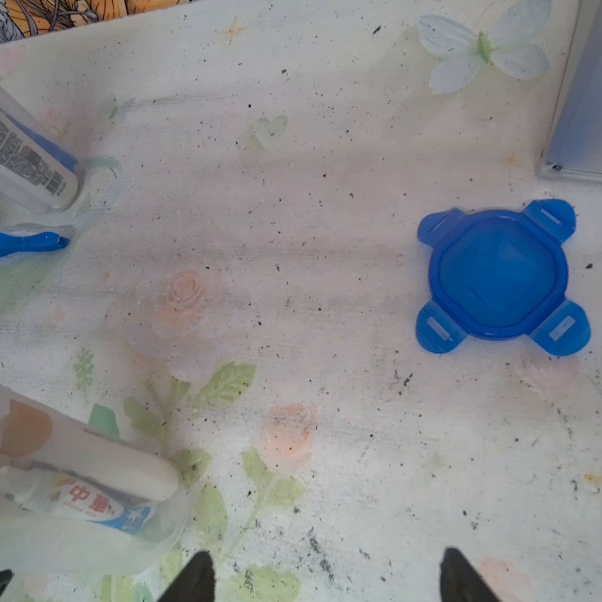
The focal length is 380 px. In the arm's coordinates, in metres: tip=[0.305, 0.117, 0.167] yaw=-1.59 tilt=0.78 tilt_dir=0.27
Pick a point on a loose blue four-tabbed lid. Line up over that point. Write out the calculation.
Loose blue four-tabbed lid: at (501, 278)
Going straight down, the gripper lands at: (393, 504)
Error right in the image ≈ 0.078 m
Error up in the image ≈ 0.135 m
Image right, in the arm's axes = (cos(yaw), sin(yaw)) = (cos(-1.59), sin(-1.59)) = (-0.019, -1.000)
Image up, in the arm's axes = (-sin(yaw), cos(yaw)) = (1.000, -0.019)
Move = error right × image right + error up × image up = 0.078 × (-0.019, -1.000) + 0.135 × (1.000, -0.019) = (0.134, -0.081) m
Goal = tip + move = (0.305, 0.117) + (0.134, -0.081) = (0.439, 0.036) m
Length of the move = √(0.134² + (-0.081)²) = 0.157 m
Lined up before the move (within 0.02 m)? 0.157 ≥ 0.02, so no
